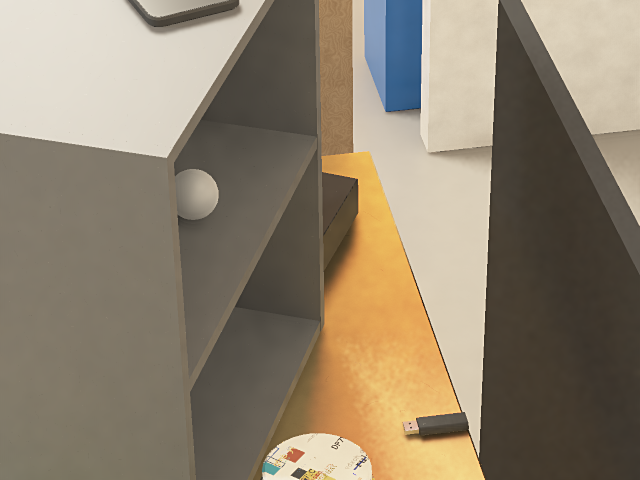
Question: Is the separation between the USB stick at (437, 424) and the camera under 67 cm? (yes/no)
Answer: No

Question: If I'm looking through this camera, how far away is the ball at (195, 194)?
Answer: About 154 cm

Question: Is it the case that pixel (37, 240) is closer to the camera than pixel (625, 322)? (yes/no)
Answer: Yes

